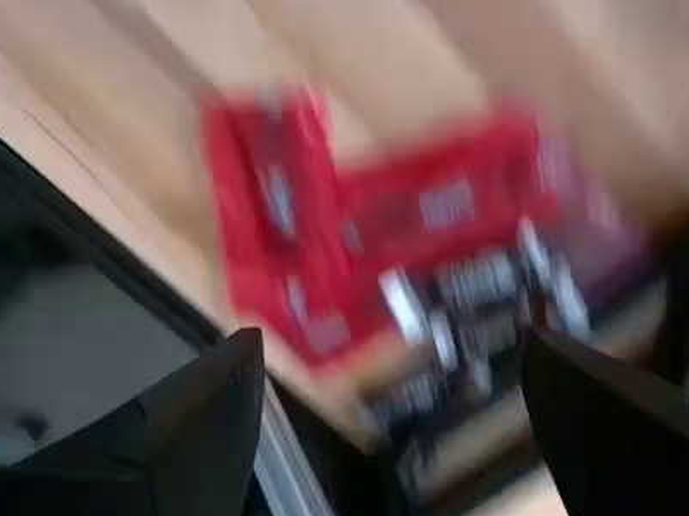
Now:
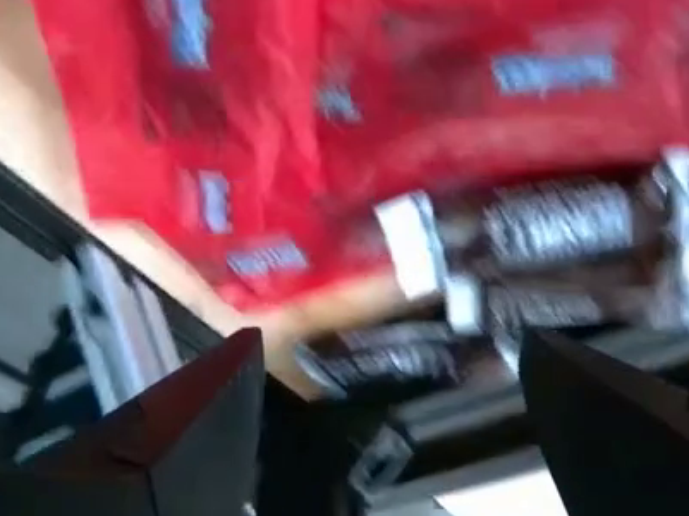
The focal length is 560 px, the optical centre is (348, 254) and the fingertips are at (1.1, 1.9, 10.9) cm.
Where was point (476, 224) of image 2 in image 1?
[433, 282]
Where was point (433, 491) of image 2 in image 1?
[461, 510]
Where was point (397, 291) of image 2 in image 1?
[404, 345]
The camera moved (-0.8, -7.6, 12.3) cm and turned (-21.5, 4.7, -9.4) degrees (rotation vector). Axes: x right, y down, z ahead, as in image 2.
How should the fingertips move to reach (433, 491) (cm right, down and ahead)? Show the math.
In image 1: (461, 510)
Lens distortion: small
Corrected for the turn = (461, 510) rotated by (21.5, -4.7, 9.4) degrees = (383, 293)
Disparity in y = 293 − 491 = -198 px
Pixels from centre = 293 − 254 = 39 px
Depth = (focal length × move down − pixels from centre × move ahead) / disparity = (560 × (-7.6) − 39 × 12.3) / (-198) = (-4256 − 479.7) / (-198) = -4735.7 / (-198) = 23.9 cm
Right of the camera = (x − centre x) × depth / focal length = (433 − 348) × 23.9 / 560 = 3.6 cm
Down from the camera = (y − centre y) × depth / focal length = (491 − 254) × 23.9 / 560 = 10.1 cm
From the fingertips = (right, down, depth) − fingertips = (3.6, 10.1, 23.9) − (1.1, 1.9, 10.9) = (2.5, 8.2, 13.0) cm
Would the fingertips close on that exact spot? no
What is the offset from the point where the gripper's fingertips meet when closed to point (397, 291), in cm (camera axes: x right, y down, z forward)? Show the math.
In image 1: (404, 345)
Lens distortion: small
Corrected for the turn = (404, 345) rotated by (21.5, -4.7, 9.4) degrees = (360, 137)
Disparity in y = 137 − 291 = -154 px
Pixels from centre = 137 − 254 = -117 px
Depth = (focal length × move down − pixels from centre × move ahead) / disparity = (560 × (-7.6) − (-117) × 12.3) / (-154) = (-4256 − (-1439.1)) / (-154) = -2816.9 / (-154) = 18.3 cm
Right of the camera = (x − centre x) × depth / focal length = (397 − 348) × 18.3 / 560 = 1.6 cm
Down from the camera = (y − centre y) × depth / focal length = (291 − 254) × 18.3 / 560 = 1.2 cm
From the fingertips = (right, down, depth) − fingertips = (1.6, 1.2, 18.3) − (1.1, 1.9, 10.9) = (0.5, -0.7, 7.4) cm
Would the fingertips close on that exact spot? no
